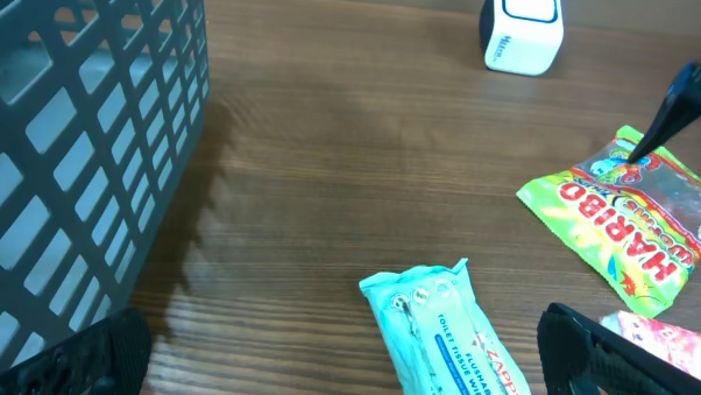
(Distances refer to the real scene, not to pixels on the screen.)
range the spot at (203,266) to the spot at (220,221)	1.6 inches
the spot at (5,284) distance from viewpoint	5.1 inches
farther item, the spot at (193,155) vs the spot at (203,266)	the spot at (193,155)
the spot at (488,245) z distance from camera	12.9 inches
the spot at (220,221) z distance from camera	12.4 inches
camera range to the spot at (281,218)	12.7 inches
the spot at (460,124) distance from lens	16.8 inches
